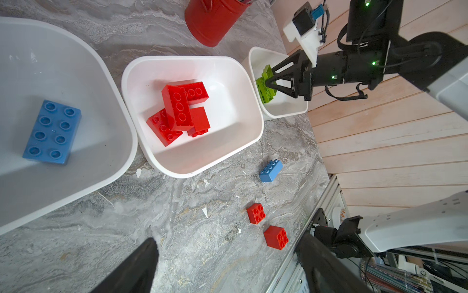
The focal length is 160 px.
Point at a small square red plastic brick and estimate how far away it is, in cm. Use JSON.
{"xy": [277, 239], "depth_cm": 35.3}
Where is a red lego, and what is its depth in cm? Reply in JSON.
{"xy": [156, 121], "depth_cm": 25.3}
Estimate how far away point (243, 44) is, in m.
0.455
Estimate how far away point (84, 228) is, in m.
0.200
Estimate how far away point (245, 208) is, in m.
0.360
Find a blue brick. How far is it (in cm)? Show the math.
Pixel: (57, 121)
Edges: (43, 161), (62, 104)
Apparent size = √((62 - 43)² + (161 - 104)²) = 60 px
Actual size ≈ 6.3 cm
Depth = focal length · actual size / apparent size = 160 · 6.3 / 60 = 16.8 cm
